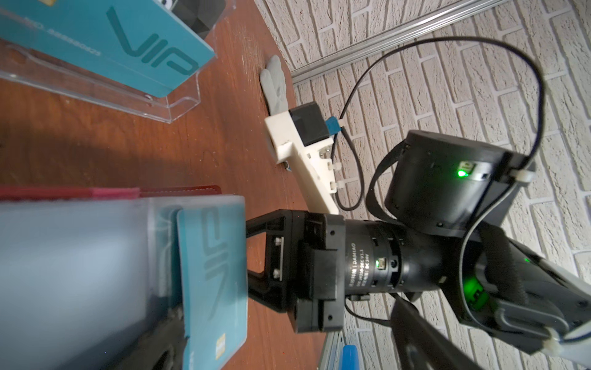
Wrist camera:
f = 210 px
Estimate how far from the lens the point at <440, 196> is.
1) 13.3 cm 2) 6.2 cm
1)
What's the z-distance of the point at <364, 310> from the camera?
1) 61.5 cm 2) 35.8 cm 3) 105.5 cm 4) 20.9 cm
1)
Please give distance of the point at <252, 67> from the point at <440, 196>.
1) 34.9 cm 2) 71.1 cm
1)
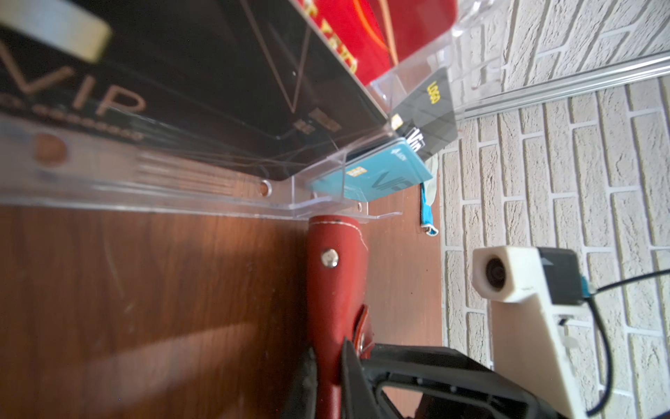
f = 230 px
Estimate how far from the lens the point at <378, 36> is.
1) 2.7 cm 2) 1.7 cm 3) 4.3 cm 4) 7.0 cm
4)
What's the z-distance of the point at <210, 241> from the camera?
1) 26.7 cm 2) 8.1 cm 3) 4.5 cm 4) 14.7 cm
2)
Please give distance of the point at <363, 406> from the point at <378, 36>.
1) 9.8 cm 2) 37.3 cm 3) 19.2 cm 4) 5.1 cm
1)
